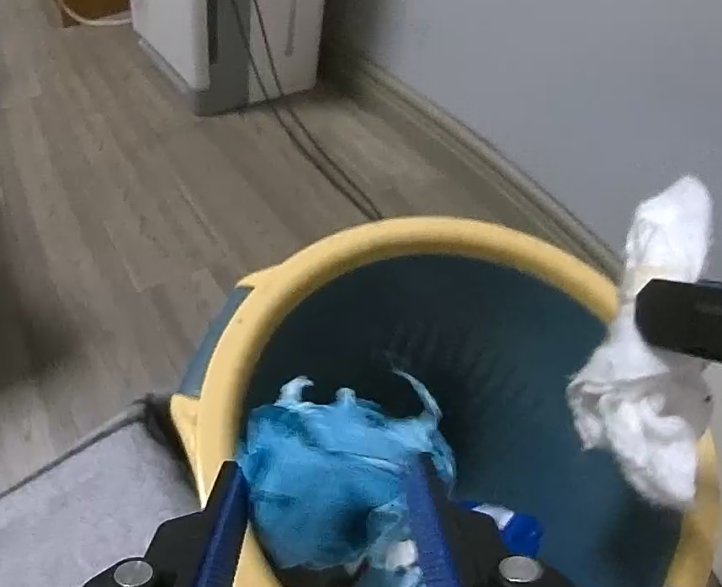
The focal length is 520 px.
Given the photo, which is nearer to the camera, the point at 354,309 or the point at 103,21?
the point at 354,309

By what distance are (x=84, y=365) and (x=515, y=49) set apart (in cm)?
64.1

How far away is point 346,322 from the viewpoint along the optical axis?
11.69 inches

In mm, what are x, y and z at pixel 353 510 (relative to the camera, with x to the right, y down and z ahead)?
(-1, 49, 109)

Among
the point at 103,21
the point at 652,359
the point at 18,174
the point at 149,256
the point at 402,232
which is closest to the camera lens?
the point at 652,359

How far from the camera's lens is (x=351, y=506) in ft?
0.359

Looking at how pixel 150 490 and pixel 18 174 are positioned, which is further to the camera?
pixel 18 174

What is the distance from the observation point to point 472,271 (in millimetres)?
304

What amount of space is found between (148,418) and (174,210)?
0.477 metres

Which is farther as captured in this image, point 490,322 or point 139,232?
point 139,232

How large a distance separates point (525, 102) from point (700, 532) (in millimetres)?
574

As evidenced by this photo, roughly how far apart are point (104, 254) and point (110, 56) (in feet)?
2.044

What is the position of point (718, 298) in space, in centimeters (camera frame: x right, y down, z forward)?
(8.8, -0.1, 10.6)

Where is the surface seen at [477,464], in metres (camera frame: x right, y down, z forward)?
(0.100, 0.143, 0.414)

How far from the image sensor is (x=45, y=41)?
3.260 ft

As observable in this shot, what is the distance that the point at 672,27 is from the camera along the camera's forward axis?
42.1 centimetres

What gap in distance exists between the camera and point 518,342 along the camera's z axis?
1.092 ft

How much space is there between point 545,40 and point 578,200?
0.687 feet

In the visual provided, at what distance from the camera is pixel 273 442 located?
11.6 centimetres

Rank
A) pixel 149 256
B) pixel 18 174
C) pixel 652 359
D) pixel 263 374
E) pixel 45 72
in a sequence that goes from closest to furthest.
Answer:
1. pixel 652 359
2. pixel 263 374
3. pixel 149 256
4. pixel 18 174
5. pixel 45 72

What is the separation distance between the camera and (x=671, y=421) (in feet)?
0.421

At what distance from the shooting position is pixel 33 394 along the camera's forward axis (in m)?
0.453

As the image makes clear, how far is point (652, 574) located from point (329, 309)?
0.725 ft
